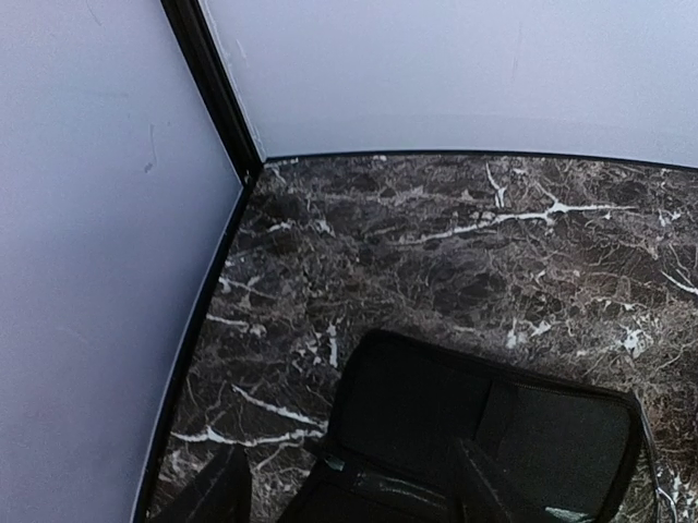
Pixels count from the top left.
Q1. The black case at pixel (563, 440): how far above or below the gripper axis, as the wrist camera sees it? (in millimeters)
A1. Roughly 123 mm down.

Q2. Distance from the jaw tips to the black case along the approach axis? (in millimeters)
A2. About 87 mm.

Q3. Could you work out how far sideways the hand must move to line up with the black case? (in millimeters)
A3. Roughly 162 mm to the right.

